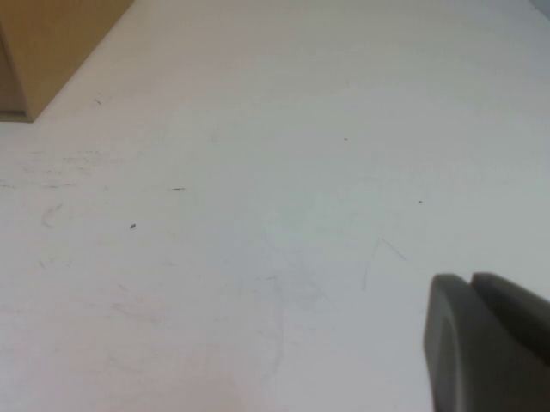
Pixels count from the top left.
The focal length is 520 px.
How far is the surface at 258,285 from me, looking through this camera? Roughly 30 cm
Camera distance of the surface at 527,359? Roughly 8 cm
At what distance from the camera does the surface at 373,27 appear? Roughly 61 cm
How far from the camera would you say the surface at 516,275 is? Roughly 31 cm
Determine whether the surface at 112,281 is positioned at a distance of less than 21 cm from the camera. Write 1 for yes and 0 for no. 0
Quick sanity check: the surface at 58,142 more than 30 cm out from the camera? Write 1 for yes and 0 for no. 1
